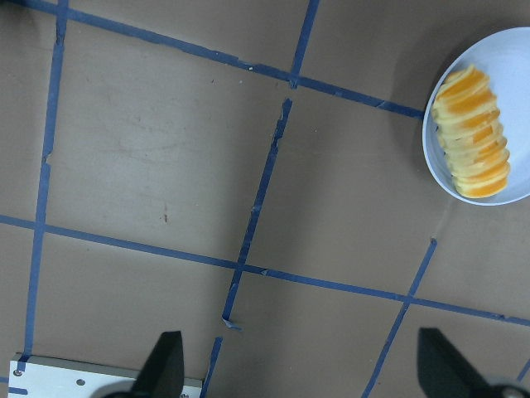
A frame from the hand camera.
| remaining TCP advance to the bread | 0.252 meters |
| the bread left-right relation to gripper | right |
| Hand cam up/down from the gripper's centerline for the bread | up |
